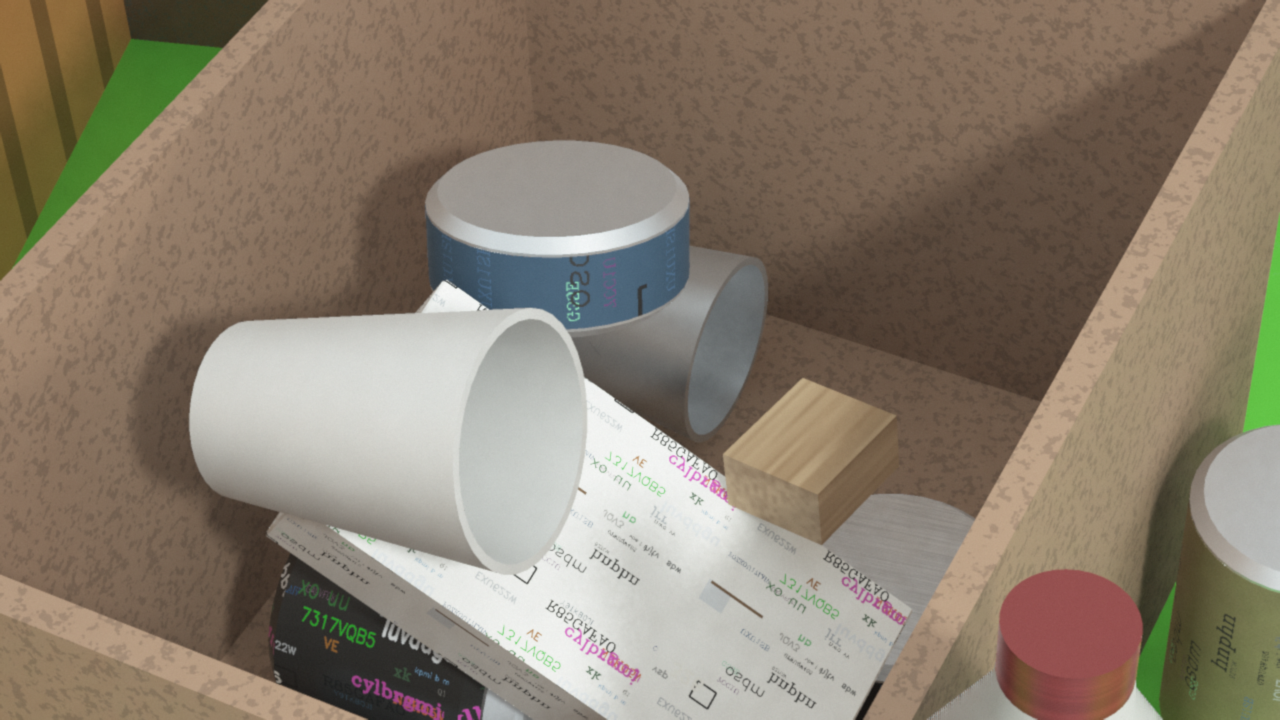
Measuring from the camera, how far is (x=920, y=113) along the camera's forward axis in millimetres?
1005

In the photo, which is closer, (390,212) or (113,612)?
(113,612)

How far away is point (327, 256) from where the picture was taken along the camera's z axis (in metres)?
0.977

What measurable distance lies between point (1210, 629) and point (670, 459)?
0.593ft

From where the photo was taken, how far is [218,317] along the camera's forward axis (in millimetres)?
920

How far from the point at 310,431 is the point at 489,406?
0.066m

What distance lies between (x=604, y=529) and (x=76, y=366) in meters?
0.168

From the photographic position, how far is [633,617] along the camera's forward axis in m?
0.868

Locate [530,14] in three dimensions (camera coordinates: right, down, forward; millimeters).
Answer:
(-41, -130, 1064)

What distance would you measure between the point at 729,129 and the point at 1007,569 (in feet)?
1.141

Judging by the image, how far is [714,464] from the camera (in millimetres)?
1055

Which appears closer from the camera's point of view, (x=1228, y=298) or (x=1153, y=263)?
(x=1153, y=263)

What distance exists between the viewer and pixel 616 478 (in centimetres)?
88.1

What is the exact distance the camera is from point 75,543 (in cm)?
88.1

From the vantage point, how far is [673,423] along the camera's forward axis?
3.394 ft

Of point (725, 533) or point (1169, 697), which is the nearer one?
point (725, 533)

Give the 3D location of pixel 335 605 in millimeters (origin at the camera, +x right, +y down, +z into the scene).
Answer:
(-98, 79, 914)
